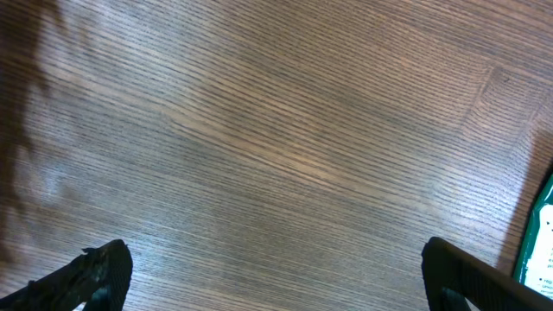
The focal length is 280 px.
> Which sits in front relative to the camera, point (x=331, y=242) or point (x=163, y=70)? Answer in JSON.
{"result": "point (x=163, y=70)"}
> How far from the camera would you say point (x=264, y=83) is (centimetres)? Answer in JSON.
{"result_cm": 15.5}
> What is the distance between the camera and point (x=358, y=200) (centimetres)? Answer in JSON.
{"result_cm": 17.0}
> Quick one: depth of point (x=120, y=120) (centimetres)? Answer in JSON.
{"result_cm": 15.5}
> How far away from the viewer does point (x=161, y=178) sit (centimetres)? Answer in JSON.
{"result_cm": 16.3}
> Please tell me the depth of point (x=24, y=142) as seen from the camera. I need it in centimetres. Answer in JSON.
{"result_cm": 15.6}
